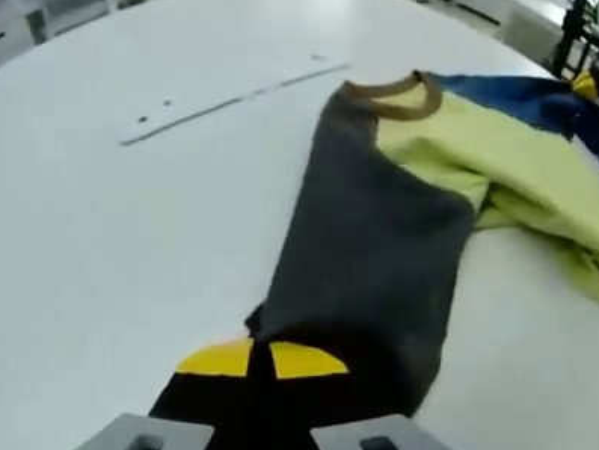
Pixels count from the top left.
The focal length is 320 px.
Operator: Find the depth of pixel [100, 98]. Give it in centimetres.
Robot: 30.9 centimetres
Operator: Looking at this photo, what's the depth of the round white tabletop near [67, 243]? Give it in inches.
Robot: 7.5 inches
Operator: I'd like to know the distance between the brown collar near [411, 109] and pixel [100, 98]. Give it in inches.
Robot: 13.9 inches
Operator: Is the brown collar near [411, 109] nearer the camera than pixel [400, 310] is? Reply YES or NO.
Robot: NO
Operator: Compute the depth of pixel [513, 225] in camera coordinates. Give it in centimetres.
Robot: 22.0 centimetres
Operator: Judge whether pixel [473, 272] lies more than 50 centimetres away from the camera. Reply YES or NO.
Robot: NO
